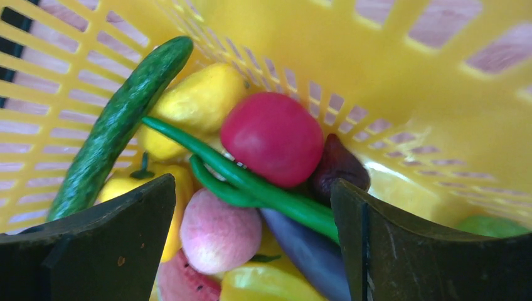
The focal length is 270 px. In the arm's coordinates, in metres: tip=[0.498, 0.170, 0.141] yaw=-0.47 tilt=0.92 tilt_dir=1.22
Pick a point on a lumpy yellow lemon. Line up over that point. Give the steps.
Lumpy yellow lemon: pixel (195, 103)
Spot straight below the gripper: (267, 175)
Offset right in the picture ≈ -0.061 m
Offset up in the picture ≈ 0.059 m
Picture right, in the arm's axes = (cos(yaw), sin(yaw)) = (cos(-0.47), sin(-0.47)) = (0.892, -0.453)
Picture up, in the arm's axes = (-sin(yaw), cos(yaw)) = (0.453, 0.892)
Move = offset right * picture right + offset up * picture up = -0.061 * (0.892, -0.453) + 0.059 * (0.453, 0.892) = (-0.028, 0.080) m
Target = tip + move = (0.498, 0.170) + (-0.028, 0.080) = (0.470, 0.250) m
Length of the move = sqrt((-0.028)^2 + 0.080^2) = 0.085 m
Lined up already (within 0.02 m)? 0.085 >= 0.02, so no
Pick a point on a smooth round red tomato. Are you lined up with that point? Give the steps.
Smooth round red tomato: pixel (273, 138)
Spot straight below the gripper: (267, 175)
Offset right in the picture ≈ 0.005 m
Offset up in the picture ≈ 0.027 m
Picture right, in the arm's axes = (cos(yaw), sin(yaw)) = (cos(-0.47), sin(-0.47)) = (0.892, -0.453)
Picture up, in the arm's axes = (-sin(yaw), cos(yaw)) = (0.453, 0.892)
Move = offset right * picture right + offset up * picture up = 0.005 * (0.892, -0.453) + 0.027 * (0.453, 0.892) = (0.017, 0.022) m
Target = tip + move = (0.498, 0.170) + (0.017, 0.022) = (0.515, 0.192) m
Length of the move = sqrt(0.017^2 + 0.022^2) = 0.028 m
Lined up (within 0.02 m)? 0.028 >= 0.02, so no
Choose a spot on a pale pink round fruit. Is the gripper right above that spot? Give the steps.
Pale pink round fruit: pixel (219, 232)
Spot straight below the gripper: (267, 175)
Offset right in the picture ≈ -0.038 m
Offset up in the picture ≈ -0.044 m
Picture right, in the arm's axes = (cos(yaw), sin(yaw)) = (cos(-0.47), sin(-0.47)) = (0.892, -0.453)
Picture up, in the arm's axes = (-sin(yaw), cos(yaw)) = (0.453, 0.892)
Move = offset right * picture right + offset up * picture up = -0.038 * (0.892, -0.453) + (-0.044) * (0.453, 0.892) = (-0.054, -0.022) m
Target = tip + move = (0.498, 0.170) + (-0.054, -0.022) = (0.444, 0.148) m
Length of the move = sqrt((-0.054)^2 + (-0.022)^2) = 0.058 m
Lined up (within 0.02 m)? 0.058 >= 0.02, so no
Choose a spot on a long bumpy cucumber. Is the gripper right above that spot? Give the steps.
Long bumpy cucumber: pixel (116, 128)
Spot straight below the gripper: (267, 175)
Offset right in the picture ≈ -0.117 m
Offset up in the picture ≈ 0.037 m
Picture right, in the arm's axes = (cos(yaw), sin(yaw)) = (cos(-0.47), sin(-0.47)) = (0.892, -0.453)
Picture up, in the arm's axes = (-sin(yaw), cos(yaw)) = (0.453, 0.892)
Move = offset right * picture right + offset up * picture up = -0.117 * (0.892, -0.453) + 0.037 * (0.453, 0.892) = (-0.088, 0.086) m
Target = tip + move = (0.498, 0.170) + (-0.088, 0.086) = (0.410, 0.256) m
Length of the move = sqrt((-0.088)^2 + 0.086^2) = 0.123 m
Lined up (within 0.02 m)? 0.123 >= 0.02, so no
